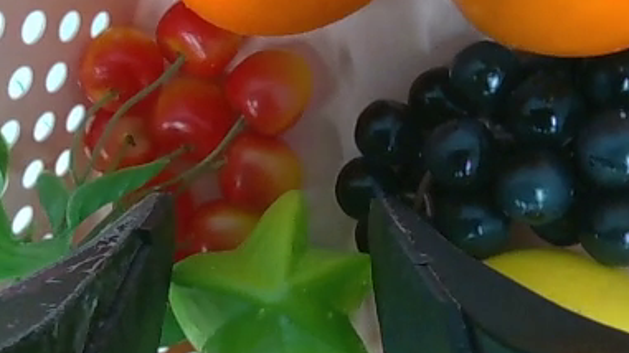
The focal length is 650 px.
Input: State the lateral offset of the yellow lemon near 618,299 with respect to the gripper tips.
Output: 7.6 centimeters right or so.
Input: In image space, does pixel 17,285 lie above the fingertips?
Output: No.
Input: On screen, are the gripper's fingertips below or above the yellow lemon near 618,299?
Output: In the image, the gripper's fingertips are above the yellow lemon near 618,299.
